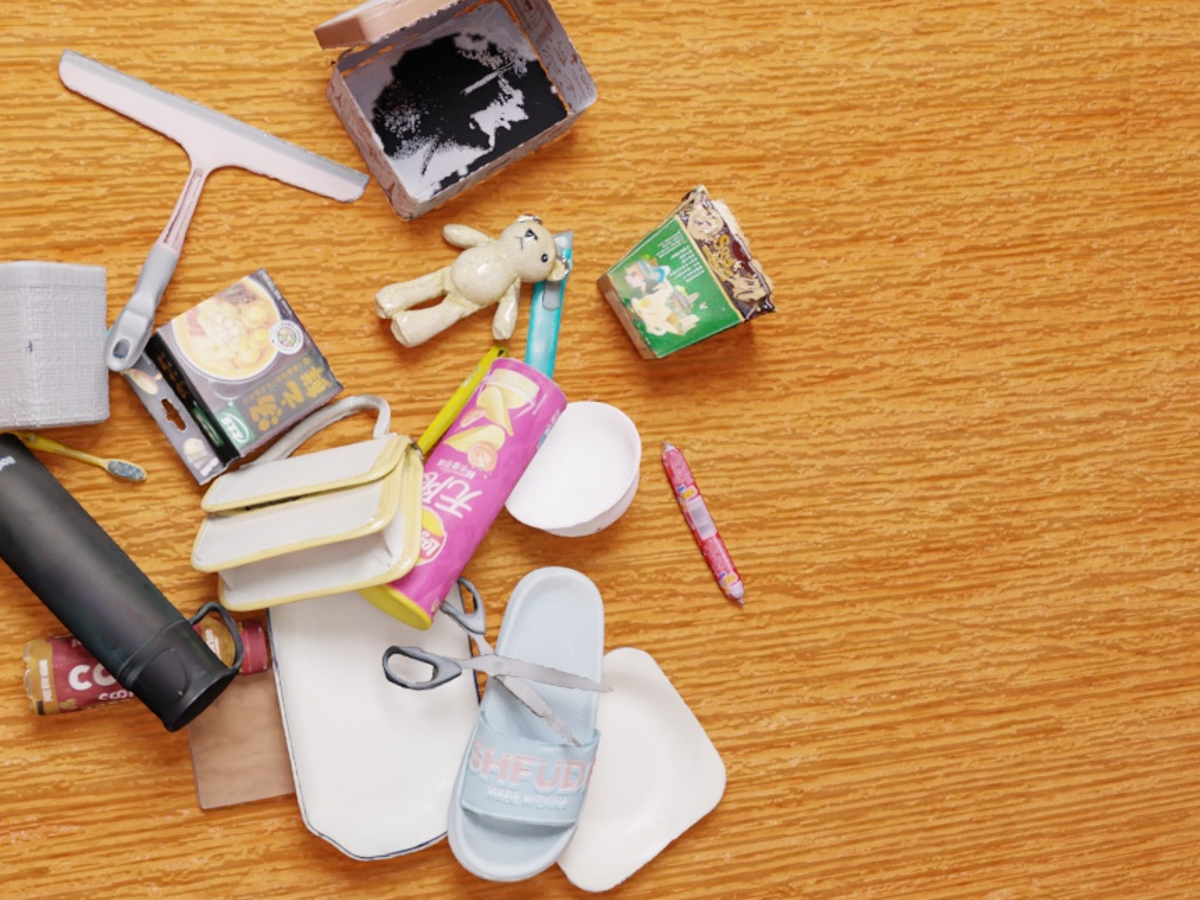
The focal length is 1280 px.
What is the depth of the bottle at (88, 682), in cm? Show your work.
Endpoints: (23, 679), (268, 642)
True size: about 18.6 cm
Apparent size = sqrt((268 - 23)^2 + (679 - 642)^2) = 248 px
Distance = focal length * true size / apparent size = 1280 * 18.6 / 248 = 96.0 cm
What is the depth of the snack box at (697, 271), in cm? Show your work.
Endpoints: (616, 316), (746, 240)
True size: about 12.0 cm
Apparent size = sqrt((746 - 616)^2 + (316 - 240)^2) = 151 px
Distance = focal length * true size / apparent size = 1280 * 12.0 / 151 = 101.7 cm
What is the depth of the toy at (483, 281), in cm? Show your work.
Endpoints: (375, 304), (569, 264)
True size: about 15.5 cm
Apparent size = sqrt((569 - 375)^2 + (304 - 264)^2) = 198 px
Distance = focal length * true size / apparent size = 1280 * 15.5 / 198 = 100.2 cm
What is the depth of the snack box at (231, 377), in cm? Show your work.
Endpoints: (158, 426), (302, 325)
True size: about 13.3 cm
Apparent size = sqrt((302 - 158)^2 + (426 - 325)^2) = 176 px
Distance = focal length * true size / apparent size = 1280 * 13.3 / 176 = 96.7 cm
